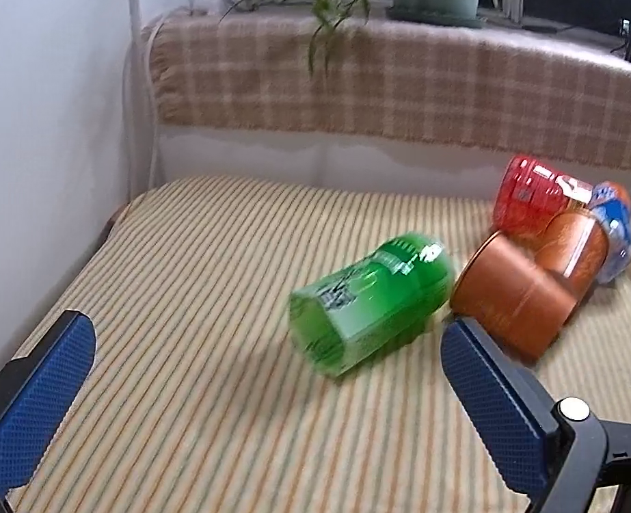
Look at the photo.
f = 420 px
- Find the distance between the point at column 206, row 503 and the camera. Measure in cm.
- 20 cm.
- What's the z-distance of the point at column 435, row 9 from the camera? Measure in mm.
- 467 mm.
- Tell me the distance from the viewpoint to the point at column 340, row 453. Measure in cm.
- 23 cm.
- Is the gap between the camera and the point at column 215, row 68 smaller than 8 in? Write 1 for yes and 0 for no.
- 0
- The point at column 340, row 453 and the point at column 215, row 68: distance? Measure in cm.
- 43 cm.
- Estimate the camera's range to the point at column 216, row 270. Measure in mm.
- 366 mm.
